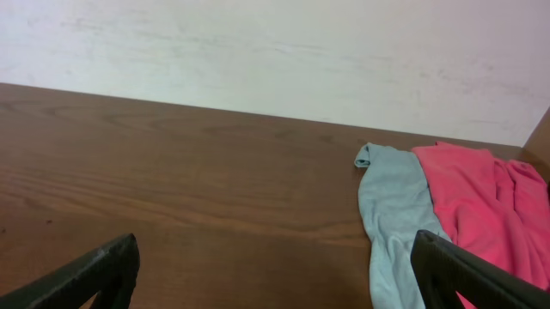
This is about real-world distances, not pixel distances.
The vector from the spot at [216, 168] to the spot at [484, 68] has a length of 22 inches.
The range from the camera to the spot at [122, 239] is 3 inches.
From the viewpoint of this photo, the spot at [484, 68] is 21 inches away.
